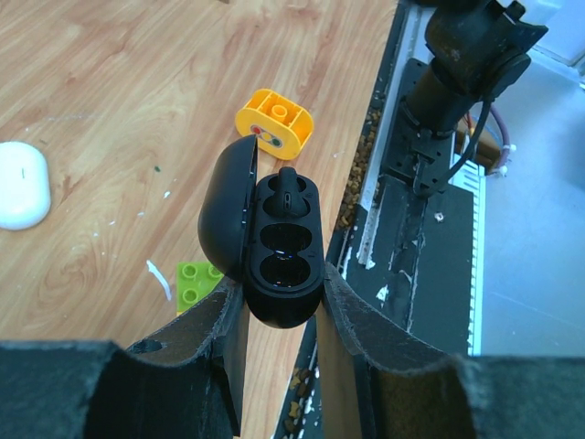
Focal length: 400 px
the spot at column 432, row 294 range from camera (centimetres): 33
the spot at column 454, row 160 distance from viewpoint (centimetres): 43
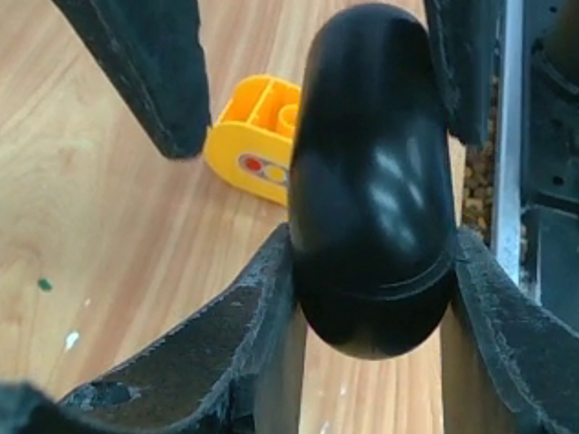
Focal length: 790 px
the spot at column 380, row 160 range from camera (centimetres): 11
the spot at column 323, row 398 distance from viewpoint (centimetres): 29
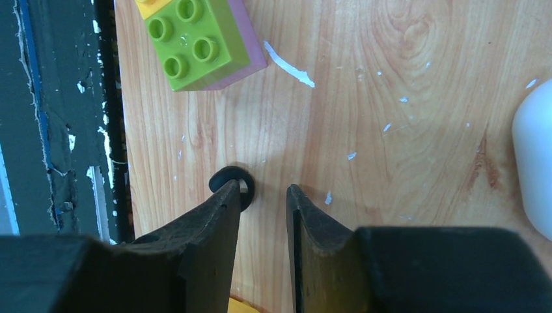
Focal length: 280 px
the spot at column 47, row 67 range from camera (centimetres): 20
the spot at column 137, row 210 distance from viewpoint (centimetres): 20
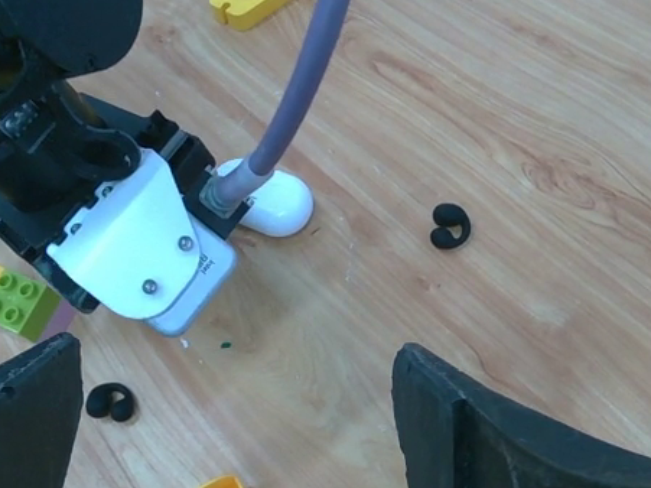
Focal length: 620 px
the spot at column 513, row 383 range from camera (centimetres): 33
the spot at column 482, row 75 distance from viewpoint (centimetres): 42
